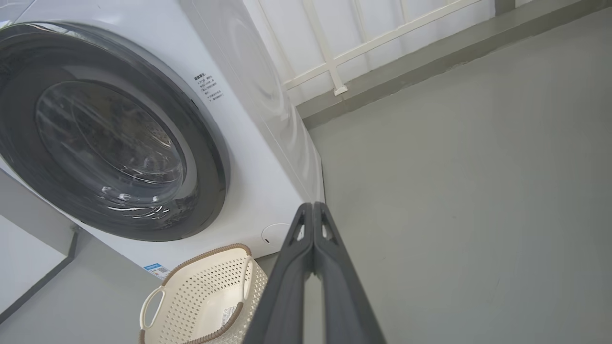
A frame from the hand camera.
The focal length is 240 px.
### Tell me how far into the scene point (443, 40) sits, measured from the camera.
[A] 157.5 centimeters
[B] 223.5 centimeters
[C] 111.0 centimeters
[D] 78.2 centimeters
C

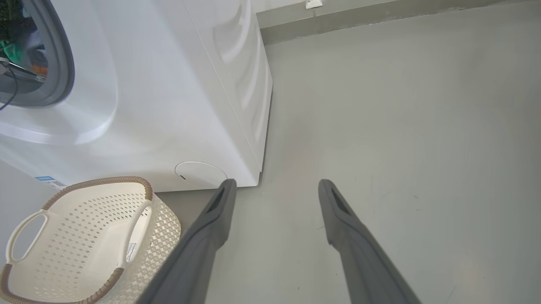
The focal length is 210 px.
### Tell me how far into the scene point (104, 185) sits, measured from the camera.
[A] 41.4 centimeters
[B] 19.6 centimeters
A

